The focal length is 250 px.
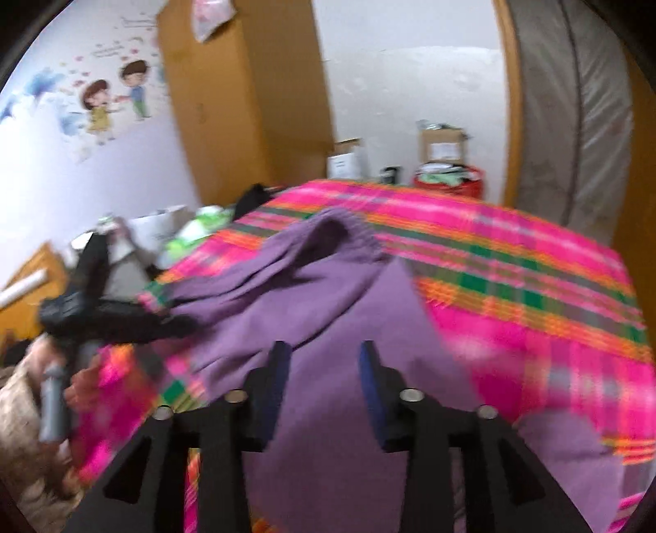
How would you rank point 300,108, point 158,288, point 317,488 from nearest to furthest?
point 317,488, point 158,288, point 300,108

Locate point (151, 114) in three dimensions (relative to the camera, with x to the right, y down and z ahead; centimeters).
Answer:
(-109.1, -104.7, 102.6)

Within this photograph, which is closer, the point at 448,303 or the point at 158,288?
the point at 448,303

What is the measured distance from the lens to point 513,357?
177 mm

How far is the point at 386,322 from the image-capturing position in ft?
0.700

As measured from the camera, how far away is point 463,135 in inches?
34.35

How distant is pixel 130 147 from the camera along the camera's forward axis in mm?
1011

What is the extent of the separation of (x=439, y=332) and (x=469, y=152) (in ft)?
3.689

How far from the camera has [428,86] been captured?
0.845 meters

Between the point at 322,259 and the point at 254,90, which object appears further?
the point at 254,90

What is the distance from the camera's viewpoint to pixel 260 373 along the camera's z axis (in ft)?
0.305

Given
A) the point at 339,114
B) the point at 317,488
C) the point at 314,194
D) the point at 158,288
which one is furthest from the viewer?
the point at 339,114

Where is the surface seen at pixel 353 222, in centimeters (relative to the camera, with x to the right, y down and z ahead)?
(2.5, -5.8, 23.8)

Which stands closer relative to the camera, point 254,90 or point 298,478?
point 298,478

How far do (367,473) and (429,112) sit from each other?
4.305 ft

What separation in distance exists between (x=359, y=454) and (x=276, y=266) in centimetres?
18.9

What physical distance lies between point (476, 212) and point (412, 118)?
3.053 ft

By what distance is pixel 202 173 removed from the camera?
1.317 metres

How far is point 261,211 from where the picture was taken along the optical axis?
501 mm

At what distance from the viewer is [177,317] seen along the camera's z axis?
0.231 m

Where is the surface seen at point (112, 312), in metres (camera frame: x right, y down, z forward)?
(-0.179, 0.025, 0.154)

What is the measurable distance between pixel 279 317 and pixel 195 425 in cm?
17.3

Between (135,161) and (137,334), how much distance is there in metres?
1.554
